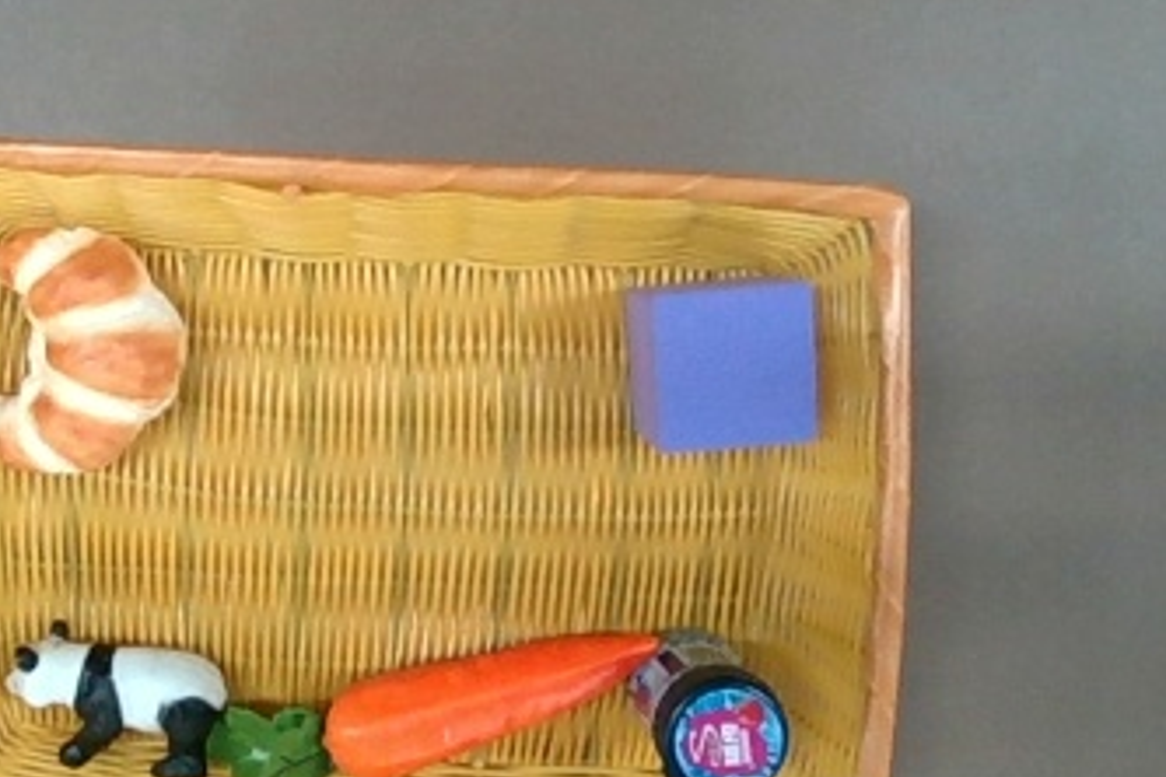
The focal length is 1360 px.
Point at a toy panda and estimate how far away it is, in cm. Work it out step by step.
Pixel: (166, 691)
Edge pixels: (8, 680), (212, 729)
Apparent span = sqrt((212 - 8)^2 + (729 - 680)^2) = 210 px
True span: about 8.7 cm
Distance = focal length * true span / apparent span = 1360 * 8.7 / 210 = 56.3 cm
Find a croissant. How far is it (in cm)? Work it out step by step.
Pixel: (103, 365)
Edge pixels: (72, 470), (92, 233)
Apparent span = sqrt((92 - 72)^2 + (470 - 233)^2) = 238 px
True span: about 9.4 cm
Distance = focal length * true span / apparent span = 1360 * 9.4 / 238 = 53.7 cm
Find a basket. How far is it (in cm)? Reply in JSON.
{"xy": [400, 470], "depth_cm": 57.5}
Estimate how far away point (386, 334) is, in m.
0.569
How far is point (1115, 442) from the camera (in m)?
0.579
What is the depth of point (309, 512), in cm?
57.6
